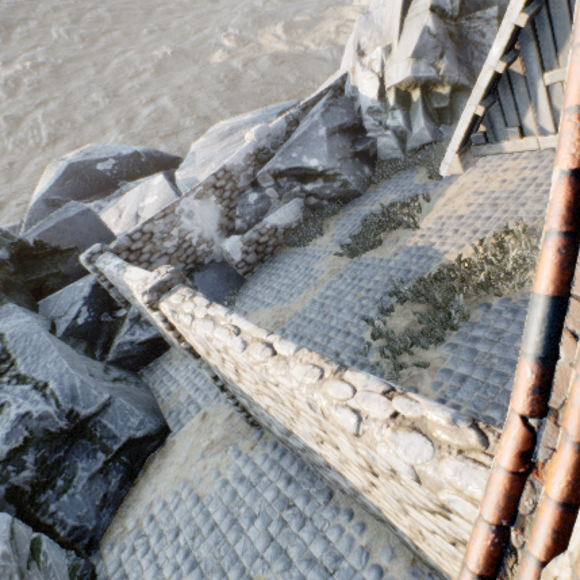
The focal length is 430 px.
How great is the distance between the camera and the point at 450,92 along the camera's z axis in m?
13.2

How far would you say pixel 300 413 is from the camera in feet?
12.8

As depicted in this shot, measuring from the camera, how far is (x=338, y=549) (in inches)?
208

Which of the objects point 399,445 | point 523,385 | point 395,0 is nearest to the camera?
point 523,385

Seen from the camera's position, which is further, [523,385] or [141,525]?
[141,525]

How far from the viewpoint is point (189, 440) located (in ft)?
28.0

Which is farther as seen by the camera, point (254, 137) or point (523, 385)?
point (254, 137)

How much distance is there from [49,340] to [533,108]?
30.3 feet

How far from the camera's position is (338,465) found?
448cm

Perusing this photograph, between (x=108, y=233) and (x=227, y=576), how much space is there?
1156cm

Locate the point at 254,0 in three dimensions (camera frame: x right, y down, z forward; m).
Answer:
(-6.24, -52.38, 79.37)

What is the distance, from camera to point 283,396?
13.3 feet

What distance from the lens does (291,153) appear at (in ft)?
45.3

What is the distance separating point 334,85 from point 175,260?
8663 millimetres

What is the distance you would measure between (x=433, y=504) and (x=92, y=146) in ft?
77.8

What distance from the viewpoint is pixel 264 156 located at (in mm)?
14229

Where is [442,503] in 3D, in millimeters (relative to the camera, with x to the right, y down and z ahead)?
(798, 1112, 2212)

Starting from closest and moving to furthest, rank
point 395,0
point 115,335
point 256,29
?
point 115,335 → point 395,0 → point 256,29

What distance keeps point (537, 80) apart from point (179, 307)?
472cm

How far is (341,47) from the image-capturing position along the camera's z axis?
5097 cm

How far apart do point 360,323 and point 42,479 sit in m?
6.37

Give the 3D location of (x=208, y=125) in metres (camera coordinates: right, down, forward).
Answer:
(-8.11, -16.61, 44.14)
